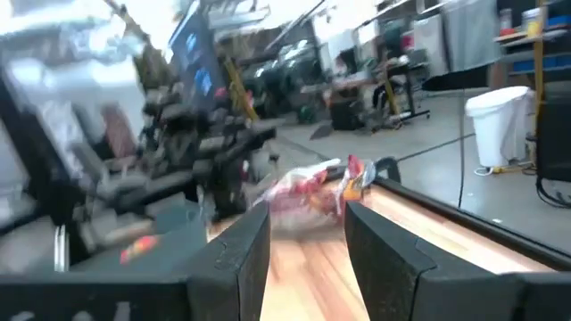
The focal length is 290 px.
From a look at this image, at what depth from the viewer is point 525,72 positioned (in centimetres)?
347.6

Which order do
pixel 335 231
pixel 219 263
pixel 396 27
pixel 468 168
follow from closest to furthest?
1. pixel 219 263
2. pixel 335 231
3. pixel 468 168
4. pixel 396 27

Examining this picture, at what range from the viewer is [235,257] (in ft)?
0.210

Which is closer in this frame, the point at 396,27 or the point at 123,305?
the point at 123,305

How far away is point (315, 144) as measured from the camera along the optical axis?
14.633ft

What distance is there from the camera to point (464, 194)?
2109 mm

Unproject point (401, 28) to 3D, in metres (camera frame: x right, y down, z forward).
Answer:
(1.800, -2.067, 4.431)

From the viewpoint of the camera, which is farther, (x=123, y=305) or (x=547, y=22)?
(x=547, y=22)

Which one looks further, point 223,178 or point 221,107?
point 221,107

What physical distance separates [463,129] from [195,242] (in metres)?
3.804

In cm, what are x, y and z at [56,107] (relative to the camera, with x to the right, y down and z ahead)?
(-293.1, -70.9, 369.9)

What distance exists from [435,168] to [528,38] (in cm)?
116.5

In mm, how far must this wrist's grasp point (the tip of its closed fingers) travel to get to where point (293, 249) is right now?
452

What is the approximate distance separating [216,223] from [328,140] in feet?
13.080

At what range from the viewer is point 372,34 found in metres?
4.648

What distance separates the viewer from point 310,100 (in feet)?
17.239

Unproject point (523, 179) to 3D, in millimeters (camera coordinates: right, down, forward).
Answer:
(1757, 127, 2107)

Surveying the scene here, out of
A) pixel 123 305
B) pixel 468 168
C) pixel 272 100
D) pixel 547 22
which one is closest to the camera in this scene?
pixel 123 305

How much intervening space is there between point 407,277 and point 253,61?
5.354 m

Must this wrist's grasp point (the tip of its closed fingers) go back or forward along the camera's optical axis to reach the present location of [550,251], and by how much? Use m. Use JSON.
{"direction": "forward", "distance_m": 0.255}

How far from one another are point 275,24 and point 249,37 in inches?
19.42

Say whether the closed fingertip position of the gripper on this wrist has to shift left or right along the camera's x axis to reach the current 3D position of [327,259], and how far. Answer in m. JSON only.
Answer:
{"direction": "right", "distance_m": 0.062}

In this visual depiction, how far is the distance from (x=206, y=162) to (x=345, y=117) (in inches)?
167.76

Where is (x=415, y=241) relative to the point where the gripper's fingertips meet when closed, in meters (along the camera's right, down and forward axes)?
(0.023, 0.001, -0.036)

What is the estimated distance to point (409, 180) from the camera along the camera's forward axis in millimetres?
2540

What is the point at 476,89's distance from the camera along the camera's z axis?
438.6 cm

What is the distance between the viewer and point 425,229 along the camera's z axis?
1.627 ft
